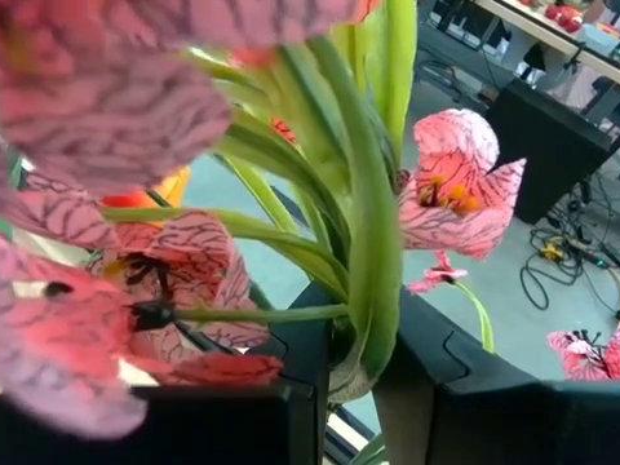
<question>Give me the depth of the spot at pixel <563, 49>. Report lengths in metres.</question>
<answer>2.122m</answer>
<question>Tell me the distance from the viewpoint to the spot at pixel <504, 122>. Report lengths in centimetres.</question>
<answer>222.4cm</answer>
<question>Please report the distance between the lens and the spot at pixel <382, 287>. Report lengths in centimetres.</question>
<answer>7.9cm</answer>
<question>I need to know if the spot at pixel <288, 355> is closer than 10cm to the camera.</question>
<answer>Yes</answer>
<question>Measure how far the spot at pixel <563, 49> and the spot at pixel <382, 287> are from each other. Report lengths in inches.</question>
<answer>102.3in</answer>
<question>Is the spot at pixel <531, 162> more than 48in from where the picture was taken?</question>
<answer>Yes</answer>
